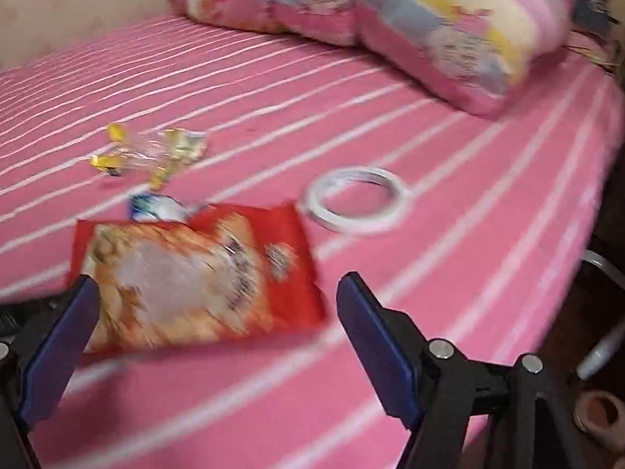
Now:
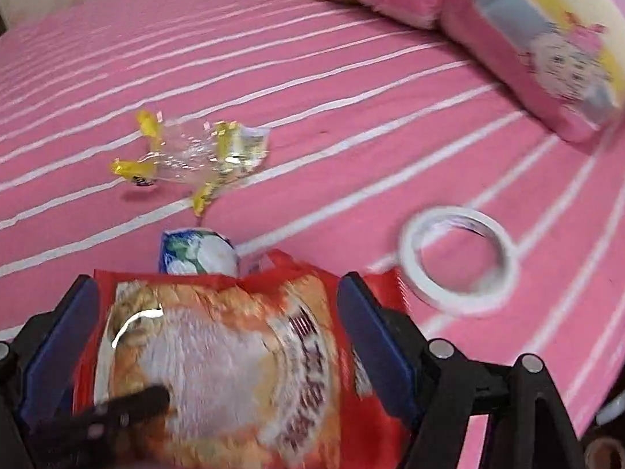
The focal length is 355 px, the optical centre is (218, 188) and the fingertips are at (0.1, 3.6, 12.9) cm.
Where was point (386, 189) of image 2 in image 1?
[301, 161]
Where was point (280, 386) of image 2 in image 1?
[221, 283]
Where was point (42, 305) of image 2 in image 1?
[40, 266]
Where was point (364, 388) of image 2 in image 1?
[282, 278]
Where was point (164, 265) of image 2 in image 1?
[131, 214]
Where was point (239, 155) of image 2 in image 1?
[184, 147]
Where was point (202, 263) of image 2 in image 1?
[160, 214]
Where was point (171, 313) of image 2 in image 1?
[137, 242]
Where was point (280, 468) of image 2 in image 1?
[227, 330]
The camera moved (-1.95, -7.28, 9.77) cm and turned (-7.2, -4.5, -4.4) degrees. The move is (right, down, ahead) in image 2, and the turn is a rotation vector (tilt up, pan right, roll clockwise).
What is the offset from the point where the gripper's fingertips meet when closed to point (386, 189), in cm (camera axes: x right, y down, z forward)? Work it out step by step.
In image 1: (301, 161)
Lens distortion: significant, but it mostly cancels in the depth
Without the rotation = (301, 161) rotated by (7.2, 4.5, 4.4) degrees = (336, 122)
Parallax in y = 122 - 189 = -67 px
Pixels from centre = 122 - 188 = -66 px
Depth = (focal length * move down - pixels from centre * move ahead) / parallax = (355 * (-7.28) - (-66) * 9.77) / (-67) = (-2584.4 - (-644.82)) / (-67) = -1939.58 / (-67) = 28.9 cm
Right of the camera ~ 14.8 cm
Down from the camera ~ 0.1 cm
From the fingertips = (right, down, depth) - fingertips = (14.8, 0.1, 28.9) - (0.1, 3.6, 12.9) = (14.7, -3.5, 16.0) cm
Between the fingers? no
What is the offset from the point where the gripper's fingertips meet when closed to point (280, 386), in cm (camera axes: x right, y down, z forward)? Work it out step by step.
In image 1: (221, 283)
Lens distortion: too large to triangulate
Depth by eye ~ 17.1 cm
Right of the camera ~ 3.4 cm
Down from the camera ~ 10.9 cm
From the fingertips = (right, down, depth) - fingertips = (3.4, 10.9, 17.1) - (0.1, 3.6, 12.9) = (3.3, 7.3, 4.2) cm
Between the fingers? no
